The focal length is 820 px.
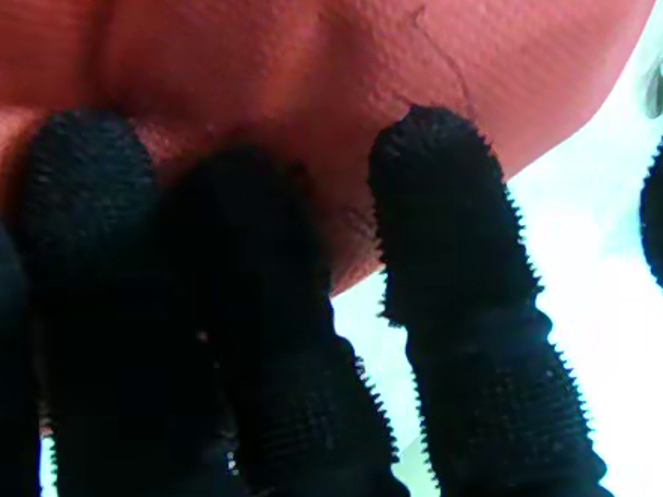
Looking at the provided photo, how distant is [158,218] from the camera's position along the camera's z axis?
0.356 ft

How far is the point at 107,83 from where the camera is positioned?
4.80 inches

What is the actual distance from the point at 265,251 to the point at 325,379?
0.062 ft

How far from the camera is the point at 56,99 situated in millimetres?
120

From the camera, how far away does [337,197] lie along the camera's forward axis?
0.459ft

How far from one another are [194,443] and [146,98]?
2.18 inches

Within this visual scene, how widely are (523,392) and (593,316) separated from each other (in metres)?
0.56

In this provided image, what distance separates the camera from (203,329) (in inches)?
4.35

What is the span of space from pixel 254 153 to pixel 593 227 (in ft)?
1.61

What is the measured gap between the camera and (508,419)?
0.10 m

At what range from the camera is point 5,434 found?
96mm

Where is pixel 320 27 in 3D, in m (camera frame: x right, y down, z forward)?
(-0.001, -0.032, 0.121)

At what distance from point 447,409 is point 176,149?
6.0cm

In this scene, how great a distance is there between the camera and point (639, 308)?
631 millimetres

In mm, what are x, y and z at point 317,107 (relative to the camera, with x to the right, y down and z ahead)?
(-2, -22, 132)

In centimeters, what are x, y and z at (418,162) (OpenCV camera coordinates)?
(1.2, -1.2, 11.3)

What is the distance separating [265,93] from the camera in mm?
127
